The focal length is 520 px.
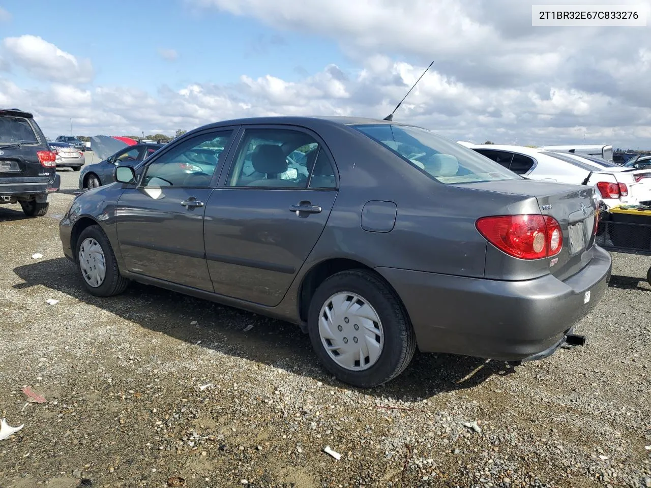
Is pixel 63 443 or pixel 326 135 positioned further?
pixel 326 135

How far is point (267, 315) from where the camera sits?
375 centimetres

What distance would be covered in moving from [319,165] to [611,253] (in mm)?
5910

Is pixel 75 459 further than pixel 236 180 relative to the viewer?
No

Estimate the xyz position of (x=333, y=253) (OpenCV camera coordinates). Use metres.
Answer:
(0.05, 0.06, 3.18)

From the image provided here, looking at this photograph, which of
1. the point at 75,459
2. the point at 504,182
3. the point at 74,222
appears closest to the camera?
the point at 75,459

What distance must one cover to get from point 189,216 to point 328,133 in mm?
1316

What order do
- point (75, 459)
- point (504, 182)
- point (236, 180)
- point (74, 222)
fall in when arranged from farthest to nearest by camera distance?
point (74, 222) → point (236, 180) → point (504, 182) → point (75, 459)

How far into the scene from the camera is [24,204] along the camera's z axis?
10.1 m

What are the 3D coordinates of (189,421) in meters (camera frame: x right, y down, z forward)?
(-0.74, 0.97, 2.87)

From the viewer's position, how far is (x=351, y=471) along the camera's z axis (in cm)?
245

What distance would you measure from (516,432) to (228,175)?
8.44ft

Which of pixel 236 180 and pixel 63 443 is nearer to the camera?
pixel 63 443

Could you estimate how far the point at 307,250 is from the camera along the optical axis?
331 centimetres

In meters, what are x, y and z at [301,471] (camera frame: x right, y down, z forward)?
(-0.11, 1.07, 2.45)

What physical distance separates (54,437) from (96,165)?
39.8 ft

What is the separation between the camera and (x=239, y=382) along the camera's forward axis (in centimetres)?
333

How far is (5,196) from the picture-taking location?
8.80 meters

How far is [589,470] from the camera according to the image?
8.04 ft

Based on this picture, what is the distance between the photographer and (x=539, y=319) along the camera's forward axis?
8.78 ft

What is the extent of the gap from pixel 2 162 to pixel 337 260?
25.5 feet

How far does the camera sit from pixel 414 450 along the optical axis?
2617mm

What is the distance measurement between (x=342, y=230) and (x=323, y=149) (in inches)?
24.9
